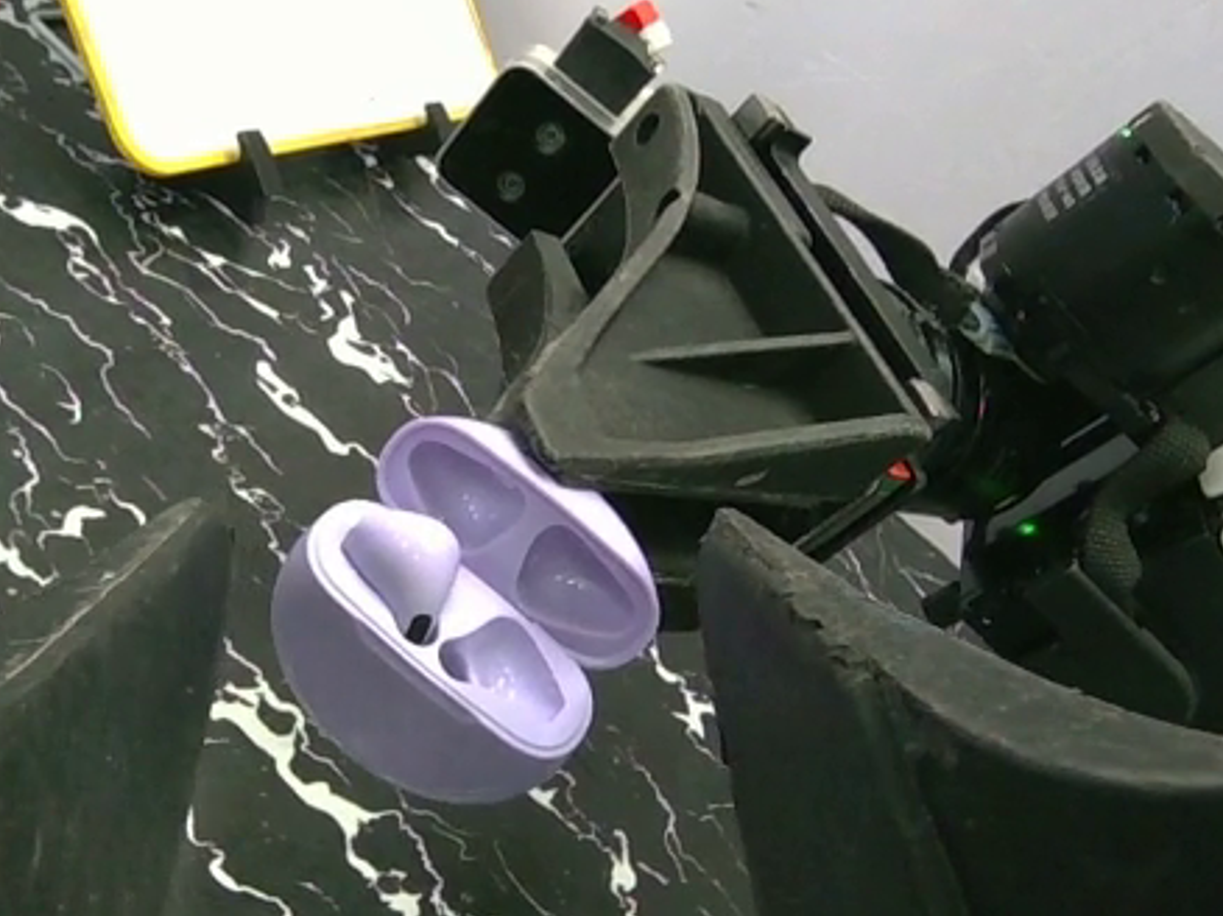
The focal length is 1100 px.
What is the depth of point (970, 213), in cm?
58.8
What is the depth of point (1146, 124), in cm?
23.6
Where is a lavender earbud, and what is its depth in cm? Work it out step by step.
Pixel: (400, 551)
Edge pixels: (371, 509), (442, 602)
Size in the image = sqrt((442 - 371)^2 + (602 - 509)^2) = 117 px
Physical size: about 1.6 cm
Depth = focal length * physical size / size in the image = 1100 * 1.6 / 117 = 15.0 cm
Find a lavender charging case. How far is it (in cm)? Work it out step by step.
Pixel: (445, 615)
Edge pixels: (356, 761), (553, 480)
Size in the image = sqrt((553 - 356)^2 + (761 - 480)^2) = 343 px
Physical size: about 5.0 cm
Depth = focal length * physical size / size in the image = 1100 * 5.0 / 343 = 16.0 cm
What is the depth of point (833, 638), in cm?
9.7
